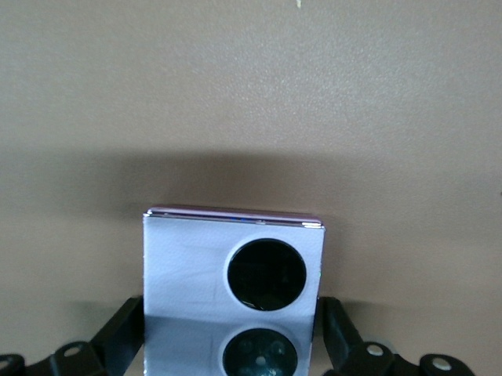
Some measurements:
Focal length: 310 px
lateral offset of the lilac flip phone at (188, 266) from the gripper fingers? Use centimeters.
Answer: 1.6 centimeters to the left
